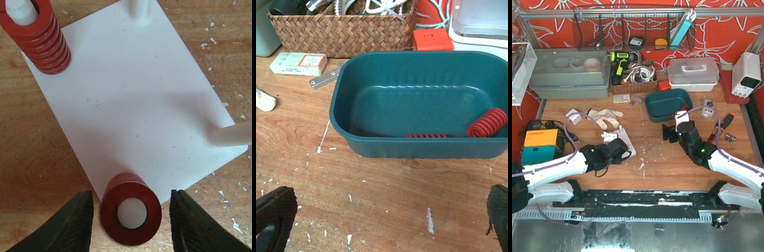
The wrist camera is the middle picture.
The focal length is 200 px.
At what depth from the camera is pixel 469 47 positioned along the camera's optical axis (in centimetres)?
32.2

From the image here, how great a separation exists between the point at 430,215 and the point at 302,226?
0.473 ft

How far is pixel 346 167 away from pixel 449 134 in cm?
15.0

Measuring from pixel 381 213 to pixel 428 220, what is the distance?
0.05 m

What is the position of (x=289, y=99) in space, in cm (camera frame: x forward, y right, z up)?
(35.6, -15.9, 4.6)

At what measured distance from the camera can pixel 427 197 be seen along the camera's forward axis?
0.24 m

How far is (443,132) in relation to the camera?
0.29m

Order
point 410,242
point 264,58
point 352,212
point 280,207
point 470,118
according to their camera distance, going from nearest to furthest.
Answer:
point 280,207 → point 410,242 → point 352,212 → point 470,118 → point 264,58

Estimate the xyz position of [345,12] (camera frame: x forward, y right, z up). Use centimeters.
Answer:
(38.6, -6.9, 21.5)

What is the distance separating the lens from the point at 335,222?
9.13 inches

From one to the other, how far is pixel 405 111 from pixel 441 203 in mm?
145

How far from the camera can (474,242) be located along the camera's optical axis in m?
0.21

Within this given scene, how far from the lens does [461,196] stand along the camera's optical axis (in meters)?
0.24

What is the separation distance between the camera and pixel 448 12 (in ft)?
1.54

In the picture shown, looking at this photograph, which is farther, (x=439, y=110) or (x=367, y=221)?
(x=439, y=110)

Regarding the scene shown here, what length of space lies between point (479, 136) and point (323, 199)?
8.38 inches

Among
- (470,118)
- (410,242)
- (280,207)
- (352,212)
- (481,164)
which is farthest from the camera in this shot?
(470,118)

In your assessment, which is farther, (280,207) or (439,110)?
(439,110)

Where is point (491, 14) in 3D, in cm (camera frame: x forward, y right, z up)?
(28.6, 15.9, 16.2)

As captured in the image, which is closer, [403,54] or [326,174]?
[326,174]

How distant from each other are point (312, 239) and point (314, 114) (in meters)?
0.18

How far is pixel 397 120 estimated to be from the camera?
311 millimetres

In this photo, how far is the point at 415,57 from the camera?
311 mm
